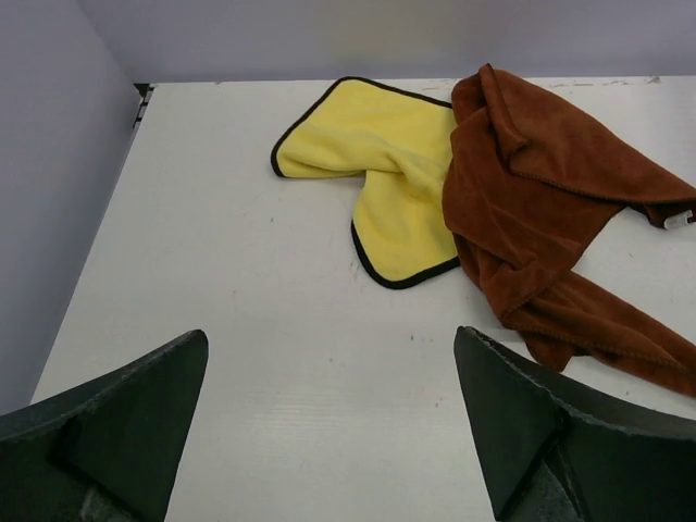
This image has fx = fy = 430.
Input: Suppose a robot drags the brown cloth near (539, 176) a little to the right. Relative to the image, is that away from the centre or toward the centre?
Output: Away from the centre.
Input: Laying a cloth over one half of the frame, left or right, which half leaves the part of the brown cloth near (539, 176) covered?
Output: Right.
